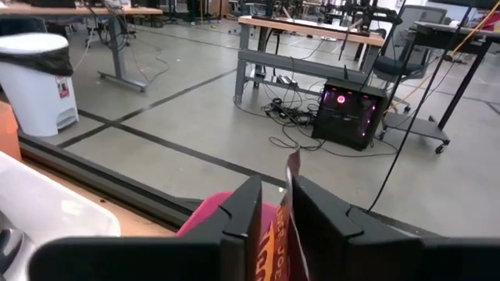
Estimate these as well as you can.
(1) What's the left-right separation from the fingertips to the orange bin at (x=9, y=143) (metres)? Round it.
Solution: left: 0.24 m
(2) What forward advance puts the fingertips level with the orange bin at (x=9, y=143) (metres)? Round it.
Solution: about 0.12 m
